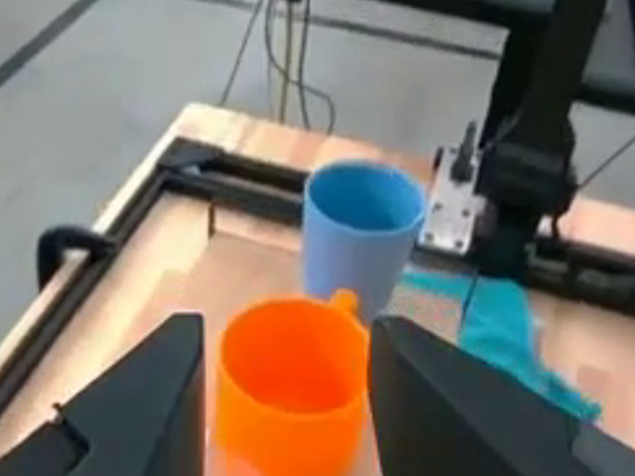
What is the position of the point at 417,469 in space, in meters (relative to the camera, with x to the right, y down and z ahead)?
(0.010, 0.024, 0.090)

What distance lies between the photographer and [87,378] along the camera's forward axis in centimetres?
71.8

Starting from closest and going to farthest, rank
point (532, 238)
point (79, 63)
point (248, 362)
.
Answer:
point (248, 362), point (532, 238), point (79, 63)

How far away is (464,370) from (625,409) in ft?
2.451

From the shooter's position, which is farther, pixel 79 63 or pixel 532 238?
pixel 79 63

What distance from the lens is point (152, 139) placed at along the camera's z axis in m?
2.503

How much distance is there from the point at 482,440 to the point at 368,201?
1.716 ft

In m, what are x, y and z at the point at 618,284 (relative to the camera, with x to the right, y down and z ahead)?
(0.291, 0.045, 0.872)

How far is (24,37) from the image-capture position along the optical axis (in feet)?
9.491

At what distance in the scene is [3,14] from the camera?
9.823 ft

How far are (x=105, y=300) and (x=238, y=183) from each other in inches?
8.65

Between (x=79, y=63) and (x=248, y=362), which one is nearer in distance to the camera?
(x=248, y=362)

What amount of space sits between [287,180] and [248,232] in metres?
0.092

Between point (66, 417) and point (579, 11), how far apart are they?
696 mm

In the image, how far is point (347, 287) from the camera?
56.3 cm

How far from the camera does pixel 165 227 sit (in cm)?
87.9

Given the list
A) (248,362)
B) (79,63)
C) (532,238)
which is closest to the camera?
(248,362)

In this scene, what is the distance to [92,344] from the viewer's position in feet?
2.449

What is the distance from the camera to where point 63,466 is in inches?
2.54

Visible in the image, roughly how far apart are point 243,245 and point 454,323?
0.169 meters

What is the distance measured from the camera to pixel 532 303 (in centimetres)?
87.3

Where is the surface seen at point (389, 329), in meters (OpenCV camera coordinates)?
(0.008, 0.011, 0.102)
